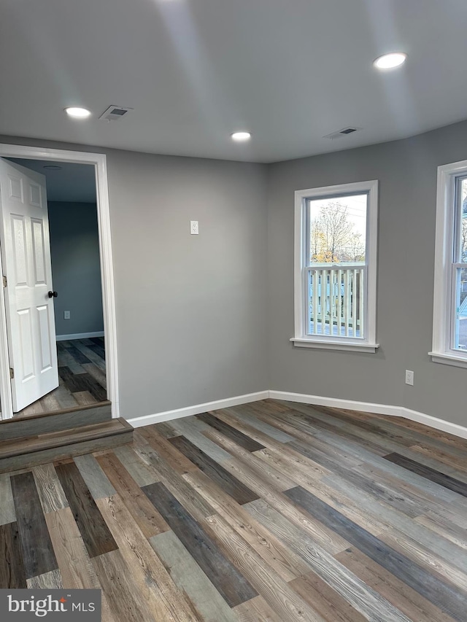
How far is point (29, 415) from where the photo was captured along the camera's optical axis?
3.33m

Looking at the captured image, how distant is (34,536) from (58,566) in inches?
13.2

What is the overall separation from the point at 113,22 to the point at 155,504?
2394 mm

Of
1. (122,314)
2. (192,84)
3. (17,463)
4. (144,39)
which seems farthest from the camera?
(122,314)

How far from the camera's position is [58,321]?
268 inches

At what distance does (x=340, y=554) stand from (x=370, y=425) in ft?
5.60

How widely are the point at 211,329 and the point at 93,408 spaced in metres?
1.24

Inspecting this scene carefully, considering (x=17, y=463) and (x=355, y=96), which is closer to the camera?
(x=355, y=96)

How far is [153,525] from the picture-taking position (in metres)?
2.35

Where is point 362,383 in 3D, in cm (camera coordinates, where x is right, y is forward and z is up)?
(116, 396, -65)

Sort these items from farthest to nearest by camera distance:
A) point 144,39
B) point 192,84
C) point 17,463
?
1. point 17,463
2. point 192,84
3. point 144,39

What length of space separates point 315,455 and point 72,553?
172 centimetres

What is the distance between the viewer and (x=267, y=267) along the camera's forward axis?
4.35m

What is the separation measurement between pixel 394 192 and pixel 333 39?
6.60 feet

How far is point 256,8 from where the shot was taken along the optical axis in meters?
1.61

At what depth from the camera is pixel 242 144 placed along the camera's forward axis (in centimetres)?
347

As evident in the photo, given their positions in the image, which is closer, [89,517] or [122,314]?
[89,517]

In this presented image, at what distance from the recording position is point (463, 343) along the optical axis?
11.1 ft

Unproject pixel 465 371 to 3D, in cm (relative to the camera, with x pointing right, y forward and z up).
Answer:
(174, 329, -45)

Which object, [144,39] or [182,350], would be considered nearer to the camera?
[144,39]

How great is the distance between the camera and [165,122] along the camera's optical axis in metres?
2.85

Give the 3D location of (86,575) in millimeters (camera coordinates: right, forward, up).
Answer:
(-657, 1959, -1183)

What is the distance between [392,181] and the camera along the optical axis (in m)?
3.63
